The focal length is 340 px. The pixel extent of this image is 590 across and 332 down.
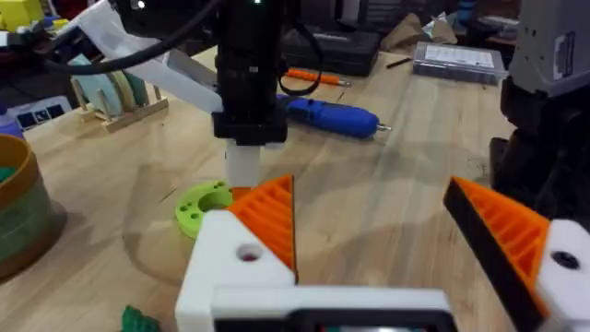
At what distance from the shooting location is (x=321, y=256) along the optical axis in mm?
356

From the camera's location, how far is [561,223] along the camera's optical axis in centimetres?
14.0

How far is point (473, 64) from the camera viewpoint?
774 mm

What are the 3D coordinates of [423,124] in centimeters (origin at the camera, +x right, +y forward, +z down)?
(23.2, 59.5, -7.9)

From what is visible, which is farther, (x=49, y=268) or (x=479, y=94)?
(x=479, y=94)

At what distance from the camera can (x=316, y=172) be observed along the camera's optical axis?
47.5cm

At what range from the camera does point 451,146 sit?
54.0cm

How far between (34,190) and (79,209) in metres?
0.09

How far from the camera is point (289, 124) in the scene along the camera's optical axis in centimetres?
58.9

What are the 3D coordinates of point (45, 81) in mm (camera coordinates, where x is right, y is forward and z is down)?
(-1502, 2041, -534)

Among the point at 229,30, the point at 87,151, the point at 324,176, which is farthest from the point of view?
the point at 87,151

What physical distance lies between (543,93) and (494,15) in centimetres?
139.9

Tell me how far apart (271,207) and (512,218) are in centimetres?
11.9

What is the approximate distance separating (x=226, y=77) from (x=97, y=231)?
0.24 m

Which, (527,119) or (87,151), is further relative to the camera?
(87,151)

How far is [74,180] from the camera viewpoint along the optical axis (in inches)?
17.88

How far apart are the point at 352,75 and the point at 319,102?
26.1 centimetres

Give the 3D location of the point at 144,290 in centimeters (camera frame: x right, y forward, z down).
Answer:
(-14.2, 32.1, 11.5)

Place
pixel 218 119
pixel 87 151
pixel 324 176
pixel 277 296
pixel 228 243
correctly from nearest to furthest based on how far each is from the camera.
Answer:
1. pixel 277 296
2. pixel 228 243
3. pixel 218 119
4. pixel 324 176
5. pixel 87 151

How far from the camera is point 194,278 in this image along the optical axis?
0.12m

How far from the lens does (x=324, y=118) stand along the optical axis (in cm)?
55.3

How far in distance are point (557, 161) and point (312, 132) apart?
329 millimetres
